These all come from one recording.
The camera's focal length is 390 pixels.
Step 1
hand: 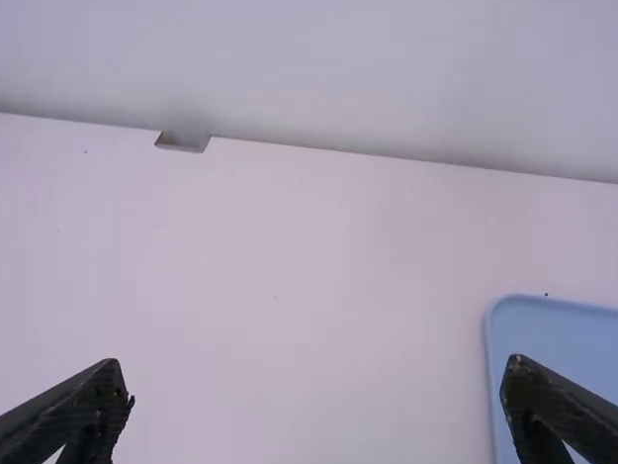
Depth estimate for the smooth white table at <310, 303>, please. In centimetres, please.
35.0
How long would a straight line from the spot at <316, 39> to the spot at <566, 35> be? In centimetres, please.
23.4
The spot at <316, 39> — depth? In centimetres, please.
39.9
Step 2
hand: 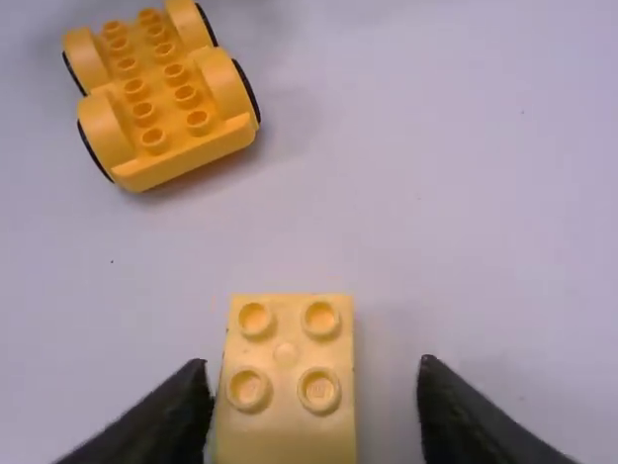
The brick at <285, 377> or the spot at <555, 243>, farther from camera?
spot at <555, 243>
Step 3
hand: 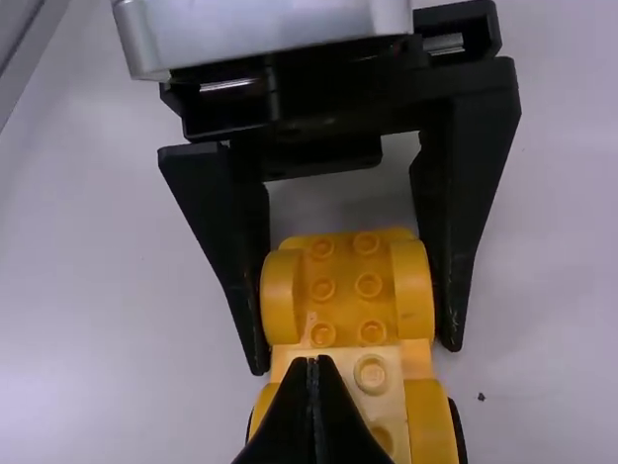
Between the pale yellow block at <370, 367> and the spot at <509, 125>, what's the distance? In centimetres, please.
7.6
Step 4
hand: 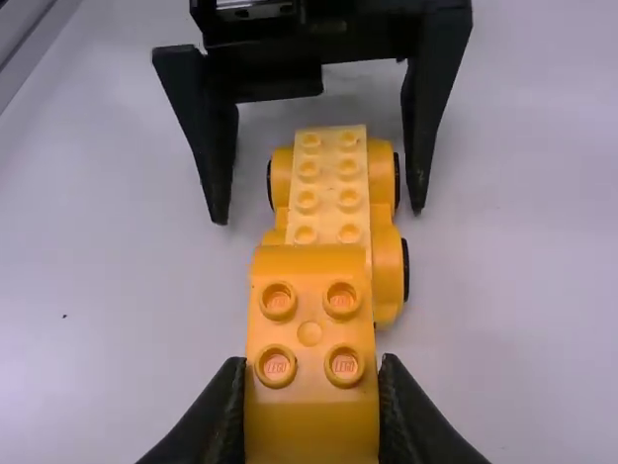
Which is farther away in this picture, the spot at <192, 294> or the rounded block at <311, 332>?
spot at <192, 294>
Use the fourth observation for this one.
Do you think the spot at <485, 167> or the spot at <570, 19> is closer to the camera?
spot at <485, 167>
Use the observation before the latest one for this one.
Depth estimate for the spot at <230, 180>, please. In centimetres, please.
10.8
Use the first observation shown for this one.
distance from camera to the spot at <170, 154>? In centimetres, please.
47.1
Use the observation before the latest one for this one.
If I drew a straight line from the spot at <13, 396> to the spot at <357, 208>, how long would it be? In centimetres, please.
16.0
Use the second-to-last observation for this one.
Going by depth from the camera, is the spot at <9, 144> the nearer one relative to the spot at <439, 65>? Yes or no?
No
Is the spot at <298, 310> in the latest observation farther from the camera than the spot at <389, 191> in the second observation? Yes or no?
No
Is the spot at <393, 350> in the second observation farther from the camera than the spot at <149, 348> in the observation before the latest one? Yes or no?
No
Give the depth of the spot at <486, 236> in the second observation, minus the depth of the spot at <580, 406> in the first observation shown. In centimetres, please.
5.8
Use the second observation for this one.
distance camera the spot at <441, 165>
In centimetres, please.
14.2
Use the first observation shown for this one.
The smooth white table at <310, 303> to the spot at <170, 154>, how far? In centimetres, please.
26.1
